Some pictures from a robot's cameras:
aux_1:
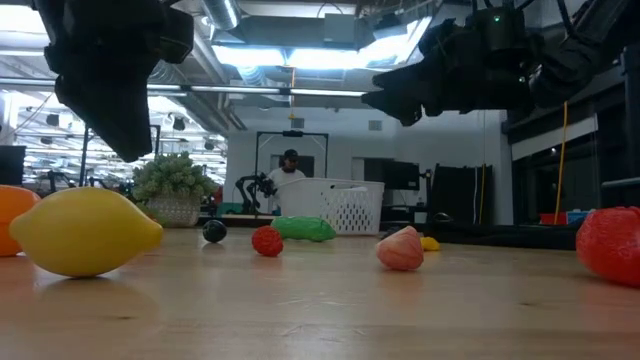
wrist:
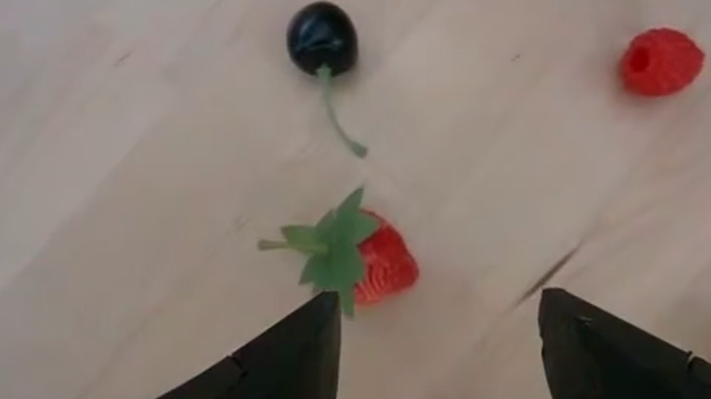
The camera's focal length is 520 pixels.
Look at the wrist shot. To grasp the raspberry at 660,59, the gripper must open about 28 mm.
